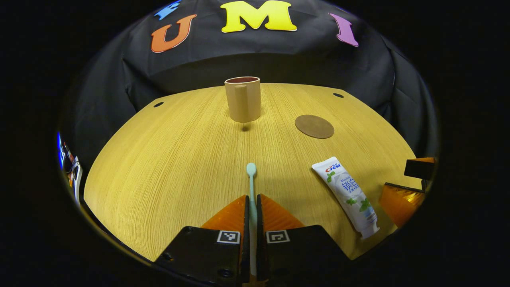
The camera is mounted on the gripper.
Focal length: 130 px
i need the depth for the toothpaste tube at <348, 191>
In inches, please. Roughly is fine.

5 inches.

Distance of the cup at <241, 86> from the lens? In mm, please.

198 millimetres.

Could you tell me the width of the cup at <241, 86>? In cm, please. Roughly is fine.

7 centimetres.

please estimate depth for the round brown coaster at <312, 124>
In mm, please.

255 millimetres.

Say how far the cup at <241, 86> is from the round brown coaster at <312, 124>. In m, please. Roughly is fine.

0.17 metres.

